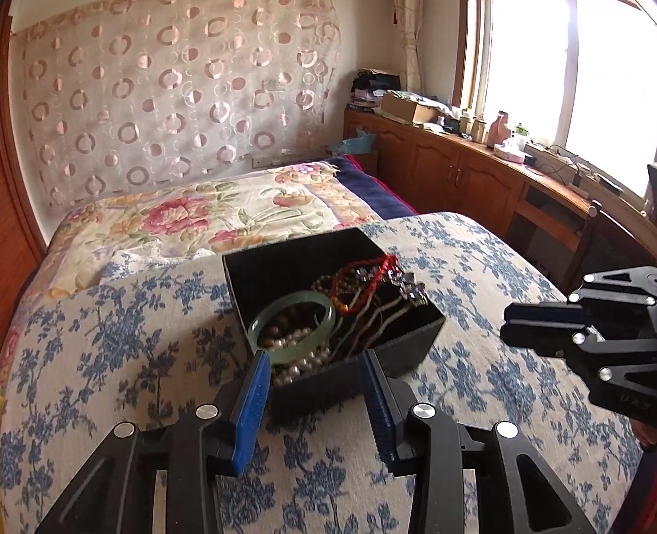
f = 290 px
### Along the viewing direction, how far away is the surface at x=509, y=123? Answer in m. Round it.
1.21

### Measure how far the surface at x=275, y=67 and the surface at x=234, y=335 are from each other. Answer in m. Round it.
2.02

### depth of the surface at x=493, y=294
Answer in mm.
295

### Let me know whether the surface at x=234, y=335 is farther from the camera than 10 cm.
yes

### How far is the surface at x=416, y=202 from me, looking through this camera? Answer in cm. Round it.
168

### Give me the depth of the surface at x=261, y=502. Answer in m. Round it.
0.12

